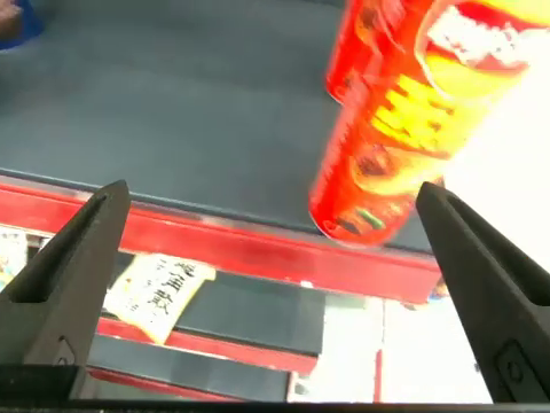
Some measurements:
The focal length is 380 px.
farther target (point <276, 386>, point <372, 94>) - Point <276, 386>.
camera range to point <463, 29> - 12.8 centimeters.
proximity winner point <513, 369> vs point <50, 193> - Point <513, 369>.
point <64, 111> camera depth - 29.4 centimeters.
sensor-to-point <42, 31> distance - 34.7 centimeters.
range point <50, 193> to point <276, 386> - 85.2 centimeters.
